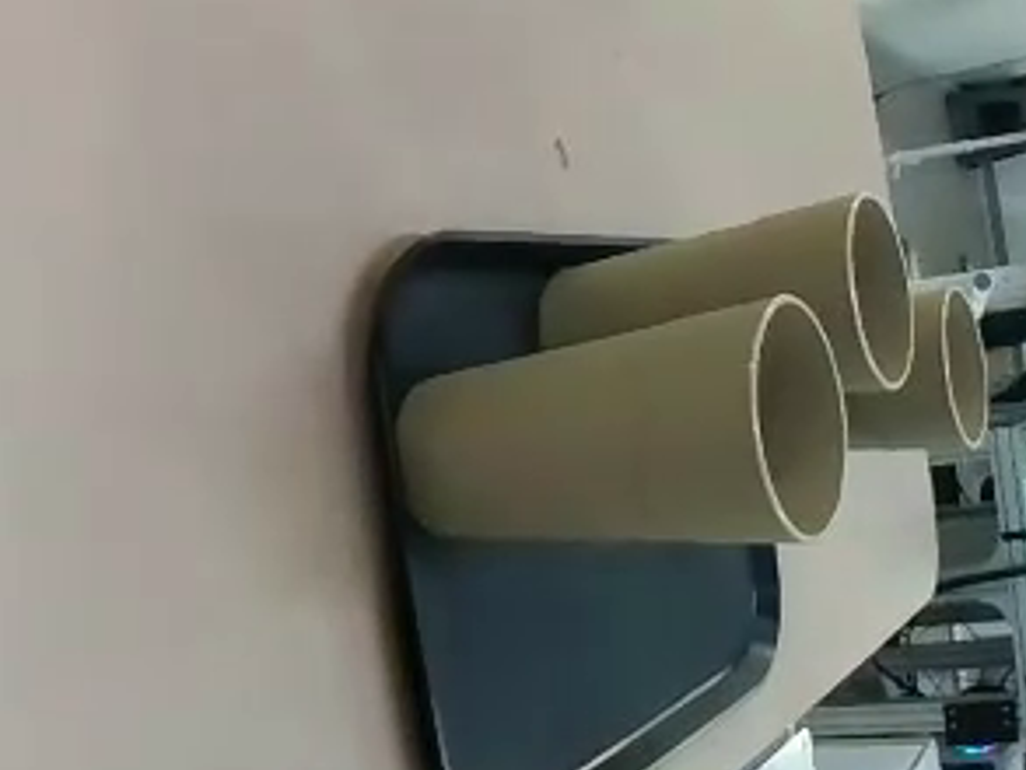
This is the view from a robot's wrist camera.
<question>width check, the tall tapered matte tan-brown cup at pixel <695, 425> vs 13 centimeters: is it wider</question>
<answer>no</answer>
